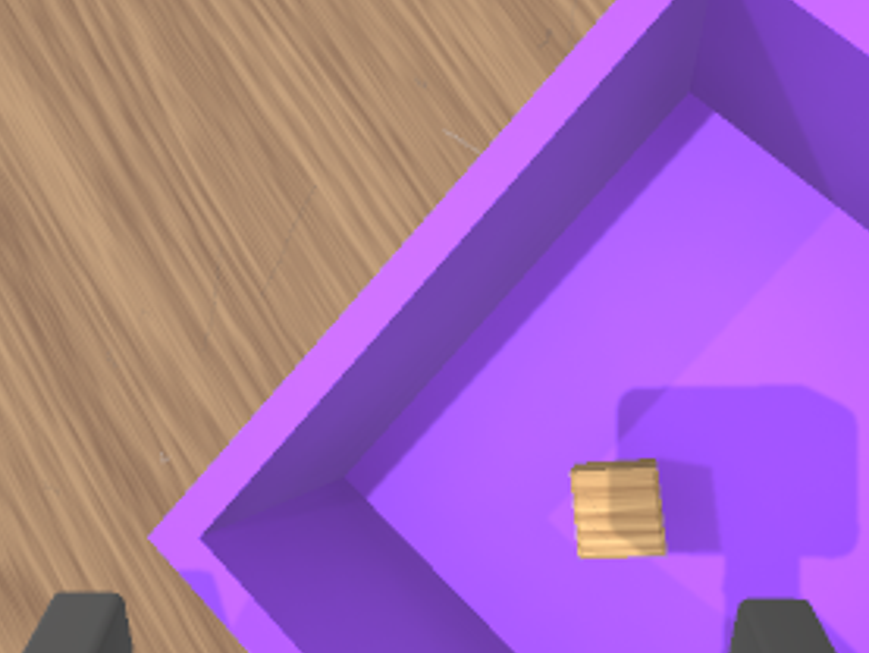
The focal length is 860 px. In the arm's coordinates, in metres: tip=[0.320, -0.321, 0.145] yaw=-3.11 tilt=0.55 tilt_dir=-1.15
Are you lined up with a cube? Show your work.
Cube: at (619, 510)
Where the gripper would land: (513, 515)
Error right in the picture: about 0.025 m
Error up in the picture: about 0.006 m
Picture right, in the arm's axes = (cos(yaw), sin(yaw)) = (cos(-3.11), sin(-3.11)) = (-1.000, -0.032)
Picture up, in the arm's axes = (-sin(yaw), cos(yaw)) = (0.032, -1.000)
Move = error right * picture right + error up * picture up = 0.025 * (-1.000, -0.032) + 0.006 * (0.032, -1.000) = (-0.025, -0.007) m
Target = tip + move = (0.320, -0.321) + (-0.025, -0.007) = (0.295, -0.328) m
Distance to move = sqrt((-0.025)^2 + (-0.007)^2) = 0.026 m
Lined up (within 0.02 m)? 0.026 >= 0.02, so no
